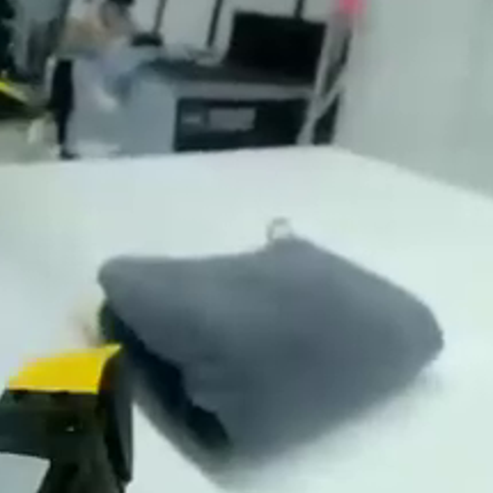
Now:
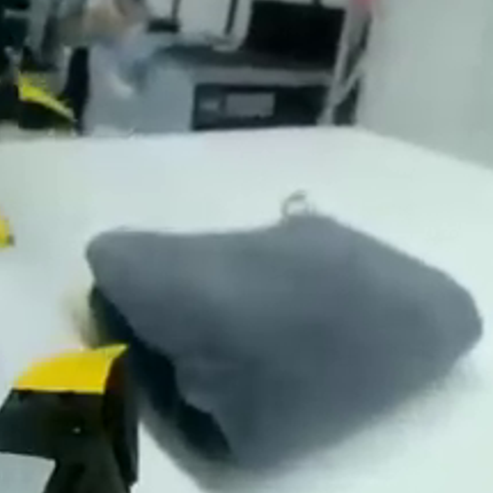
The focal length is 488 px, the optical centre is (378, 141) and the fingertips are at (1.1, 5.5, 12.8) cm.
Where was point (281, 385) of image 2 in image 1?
[270, 392]
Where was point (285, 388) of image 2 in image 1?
[273, 394]
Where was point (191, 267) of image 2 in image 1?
[190, 289]
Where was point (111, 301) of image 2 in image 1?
[121, 319]
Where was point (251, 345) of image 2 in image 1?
[243, 356]
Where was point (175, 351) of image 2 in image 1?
[183, 361]
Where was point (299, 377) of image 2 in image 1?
[281, 384]
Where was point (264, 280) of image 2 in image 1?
[254, 299]
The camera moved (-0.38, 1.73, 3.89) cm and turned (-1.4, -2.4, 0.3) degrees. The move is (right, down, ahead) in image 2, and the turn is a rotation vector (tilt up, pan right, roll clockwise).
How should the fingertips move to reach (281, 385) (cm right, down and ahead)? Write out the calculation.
Same point in image 1: (270, 392)
Lens distortion: too large to triangulate
Depth ≈ 18.1 cm
Right of the camera ≈ -4.0 cm
Down from the camera ≈ 10.1 cm
Offset = (right, down, depth) - fingertips = (-4.0, 10.1, 18.1) - (1.1, 5.5, 12.8) = (-5.1, 4.6, 5.3) cm
If I closed now, would that point be between the fingertips? no
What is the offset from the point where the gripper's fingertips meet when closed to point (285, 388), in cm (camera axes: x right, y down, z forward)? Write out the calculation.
Same point in image 1: (273, 394)
Lens distortion: too large to triangulate
Depth ≈ 18.2 cm
Right of the camera ≈ -3.9 cm
Down from the camera ≈ 10.3 cm
Offset = (right, down, depth) - fingertips = (-3.9, 10.3, 18.2) - (1.1, 5.5, 12.8) = (-5.0, 4.8, 5.4) cm
If I closed now, would that point be between the fingertips? no
